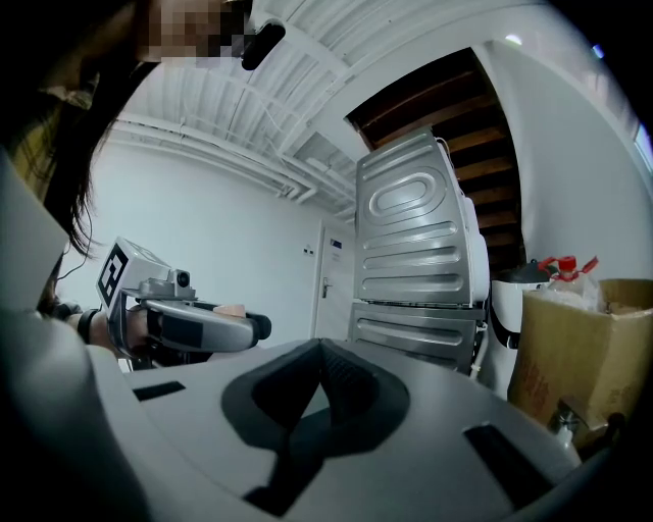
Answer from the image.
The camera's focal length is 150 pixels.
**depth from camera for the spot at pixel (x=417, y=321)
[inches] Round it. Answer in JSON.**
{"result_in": 18}

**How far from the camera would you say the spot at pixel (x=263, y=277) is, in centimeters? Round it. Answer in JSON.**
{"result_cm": 181}

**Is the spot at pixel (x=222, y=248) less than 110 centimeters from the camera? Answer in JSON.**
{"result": false}

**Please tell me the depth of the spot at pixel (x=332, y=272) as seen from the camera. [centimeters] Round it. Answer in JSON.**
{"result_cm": 248}

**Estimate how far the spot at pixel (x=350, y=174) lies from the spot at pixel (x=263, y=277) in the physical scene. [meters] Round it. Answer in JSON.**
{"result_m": 1.83}

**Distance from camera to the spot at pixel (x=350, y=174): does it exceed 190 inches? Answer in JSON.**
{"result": false}

